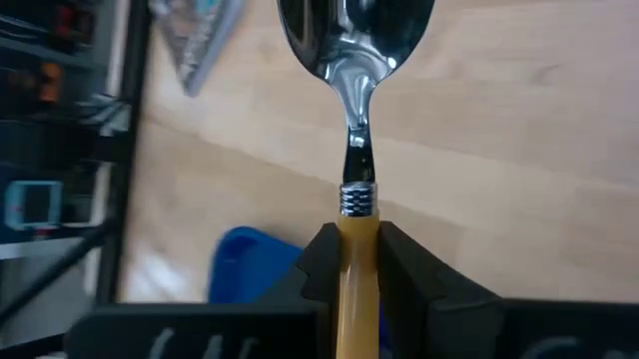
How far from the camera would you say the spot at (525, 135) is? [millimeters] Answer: 186 millimeters
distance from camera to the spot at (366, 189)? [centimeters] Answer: 9.7 centimeters
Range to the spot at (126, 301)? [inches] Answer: 23.0 inches
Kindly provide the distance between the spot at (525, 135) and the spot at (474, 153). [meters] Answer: 0.029 meters
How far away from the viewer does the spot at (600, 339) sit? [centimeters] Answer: 3.6 centimeters
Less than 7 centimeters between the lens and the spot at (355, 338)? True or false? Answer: False
